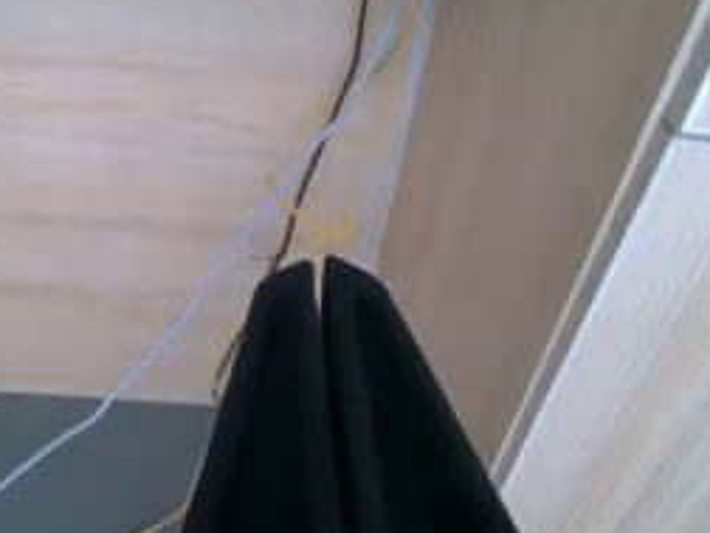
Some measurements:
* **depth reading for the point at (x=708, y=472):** 0.587 m
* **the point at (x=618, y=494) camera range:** 0.601 m
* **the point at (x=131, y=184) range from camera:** 1.020 m
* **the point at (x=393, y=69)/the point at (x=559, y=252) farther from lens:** the point at (x=393, y=69)
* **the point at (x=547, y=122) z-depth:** 0.578 m
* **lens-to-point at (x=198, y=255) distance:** 1.090 m
